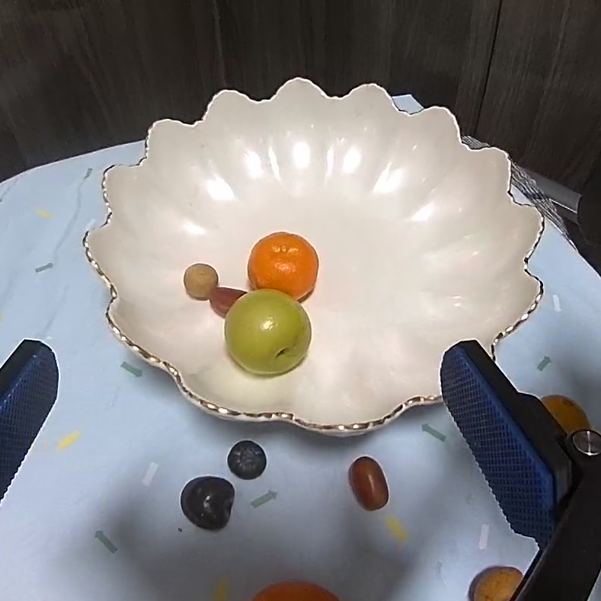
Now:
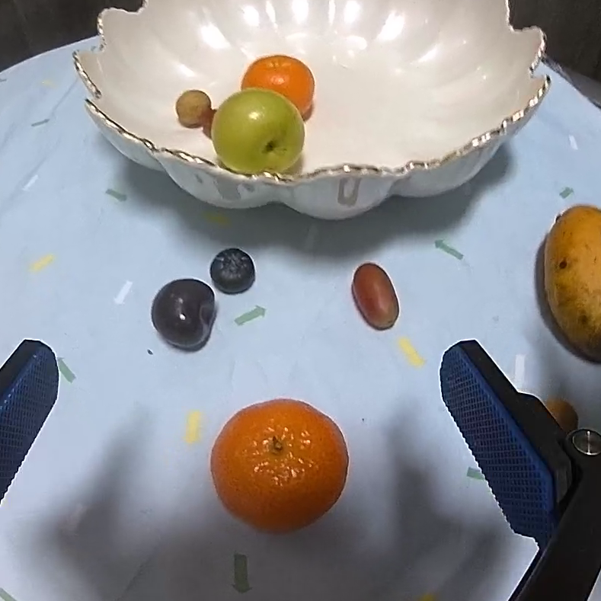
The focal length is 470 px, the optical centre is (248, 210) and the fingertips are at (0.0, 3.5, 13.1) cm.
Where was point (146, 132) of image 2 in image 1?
[159, 319]
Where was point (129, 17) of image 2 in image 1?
[132, 173]
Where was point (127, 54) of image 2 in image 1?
[132, 217]
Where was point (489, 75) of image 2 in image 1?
[487, 245]
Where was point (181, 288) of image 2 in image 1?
[206, 485]
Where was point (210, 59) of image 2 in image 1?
[214, 212]
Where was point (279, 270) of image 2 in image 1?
[287, 458]
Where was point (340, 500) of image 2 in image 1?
out of view
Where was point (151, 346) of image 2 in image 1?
[180, 524]
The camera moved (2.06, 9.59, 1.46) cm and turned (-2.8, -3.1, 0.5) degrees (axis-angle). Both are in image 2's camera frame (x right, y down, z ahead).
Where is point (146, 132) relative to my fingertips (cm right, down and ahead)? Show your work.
In image 1: (159, 319)
Lens distortion: small
Corrected for the turn = (159, 319) rotated by (2.8, 3.1, -0.5) degrees = (187, 295)
Disparity in y = 295 - 132 = 163 px
Pixels from centre = 295 - 210 = 85 px
Depth = (focal length * move down - pixels from centre * move ahead) / disparity = (470 * 9.59 - 85 * 1.46) / 163 = (4507.3 - 124.1) / 163 = 4383.2 / 163 = 26.9 cm
Right of the camera ≈ -6.0 cm
Down from the camera ≈ -4.5 cm
From the fingertips = (right, down, depth) - fingertips = (-6.0, -4.5, 26.9) - (0.0, 3.5, 13.1) = (-6.0, -8.0, 13.8) cm
Between the fingers? no
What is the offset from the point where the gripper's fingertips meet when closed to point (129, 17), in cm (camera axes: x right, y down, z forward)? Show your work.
In image 1: (132, 173)
Lens distortion: too large to triangulate
Estimated depth ≈ 30.8 cm
Right of the camera ≈ -8.5 cm
Down from the camera ≈ -13.7 cm
From the fingertips = (right, down, depth) - fingertips = (-8.5, -13.7, 30.8) - (0.0, 3.5, 13.1) = (-8.5, -17.2, 17.7) cm
Between the fingers? no
